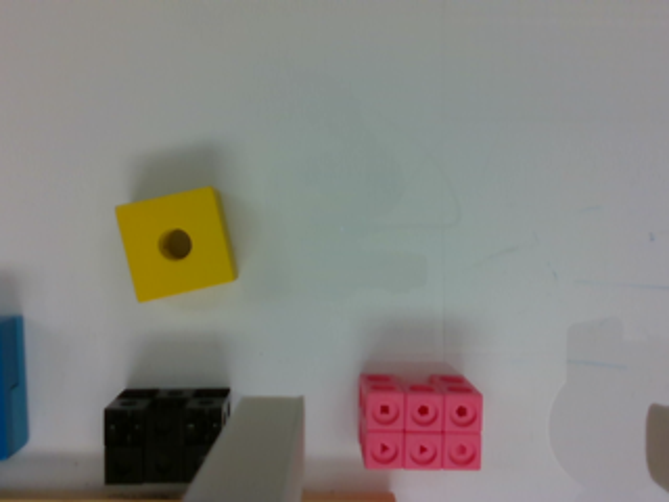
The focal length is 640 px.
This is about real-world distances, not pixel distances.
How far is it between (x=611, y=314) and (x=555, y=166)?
0.296 ft

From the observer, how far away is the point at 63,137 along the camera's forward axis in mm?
347

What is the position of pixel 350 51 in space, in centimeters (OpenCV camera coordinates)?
(0.8, -10.9, 35.3)

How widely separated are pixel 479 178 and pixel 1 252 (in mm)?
264

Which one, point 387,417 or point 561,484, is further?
point 561,484

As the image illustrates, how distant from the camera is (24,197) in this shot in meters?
0.347

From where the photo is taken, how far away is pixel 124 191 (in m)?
0.350

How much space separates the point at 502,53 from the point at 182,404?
0.836ft

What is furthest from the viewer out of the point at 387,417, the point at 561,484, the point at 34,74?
the point at 561,484

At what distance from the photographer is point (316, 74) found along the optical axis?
0.353 m

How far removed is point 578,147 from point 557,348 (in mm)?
114

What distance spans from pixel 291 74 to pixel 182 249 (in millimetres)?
113

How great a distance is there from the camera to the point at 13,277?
349 mm

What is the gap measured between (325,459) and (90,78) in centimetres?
24.4

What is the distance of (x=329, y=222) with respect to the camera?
1.168ft

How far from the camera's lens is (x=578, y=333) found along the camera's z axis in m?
0.366

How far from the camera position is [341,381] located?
36.0 cm

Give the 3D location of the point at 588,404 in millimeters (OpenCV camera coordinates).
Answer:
(144, 88, 367)

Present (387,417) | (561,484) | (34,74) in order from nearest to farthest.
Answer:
(387,417), (34,74), (561,484)

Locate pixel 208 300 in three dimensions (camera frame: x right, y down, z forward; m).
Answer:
(-0.070, 0.028, 0.354)

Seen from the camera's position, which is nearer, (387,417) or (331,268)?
(387,417)

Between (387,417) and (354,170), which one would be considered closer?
(387,417)

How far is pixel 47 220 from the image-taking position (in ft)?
1.143
